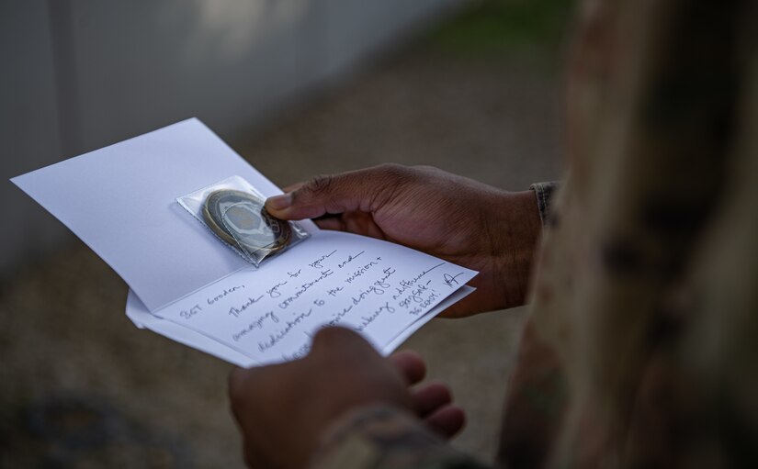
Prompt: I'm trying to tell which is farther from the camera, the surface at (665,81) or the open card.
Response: The open card, it's more distant.

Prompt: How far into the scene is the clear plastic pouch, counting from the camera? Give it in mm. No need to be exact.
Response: The depth is 596 mm.

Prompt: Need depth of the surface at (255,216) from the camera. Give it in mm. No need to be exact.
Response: It's 603 mm away.

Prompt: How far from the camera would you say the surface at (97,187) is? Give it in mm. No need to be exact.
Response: Looks like 569 mm.

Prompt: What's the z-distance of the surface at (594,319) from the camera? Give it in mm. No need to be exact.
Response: Roughly 394 mm.

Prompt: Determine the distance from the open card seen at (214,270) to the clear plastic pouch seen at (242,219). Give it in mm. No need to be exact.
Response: My estimate is 39 mm.

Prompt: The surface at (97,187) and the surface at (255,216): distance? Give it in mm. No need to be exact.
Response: It comes to 83 mm.

